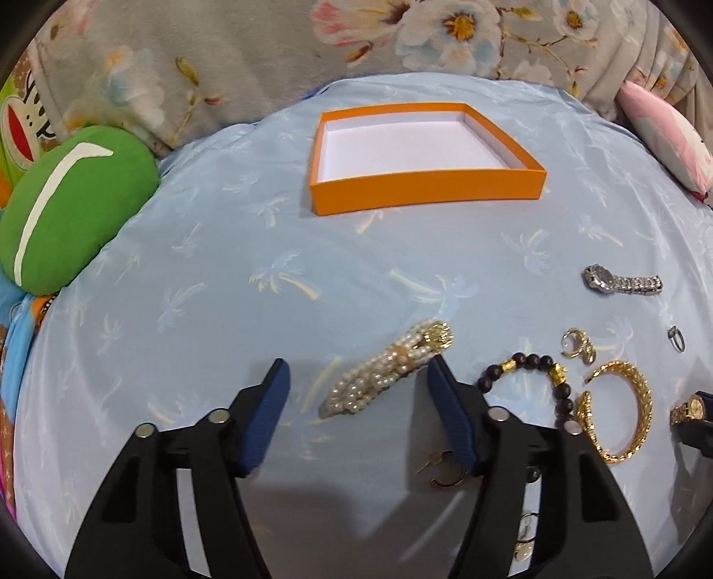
The camera sees pixel (280, 380) at a depth of 10.4 cm.
As the crow flies, pixel (404, 258) to pixel (425, 214) is 5.3 cm.
From the lens, pixel (448, 218) is about 19.7 cm away.
The distance between the lens and pixel (203, 481) is 4.6 cm.
